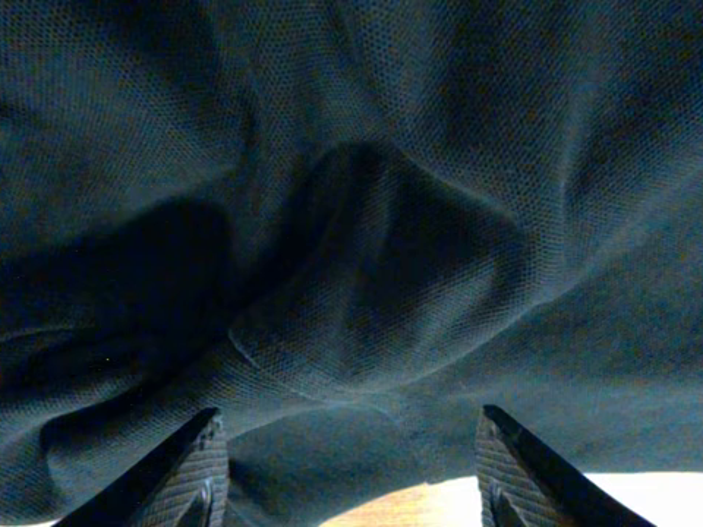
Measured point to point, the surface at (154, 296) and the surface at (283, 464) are 76 mm apart.
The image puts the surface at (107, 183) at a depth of 103 mm.
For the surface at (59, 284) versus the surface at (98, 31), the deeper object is the surface at (59, 284).
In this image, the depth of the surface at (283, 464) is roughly 157 mm.
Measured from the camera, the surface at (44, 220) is 109 mm away.
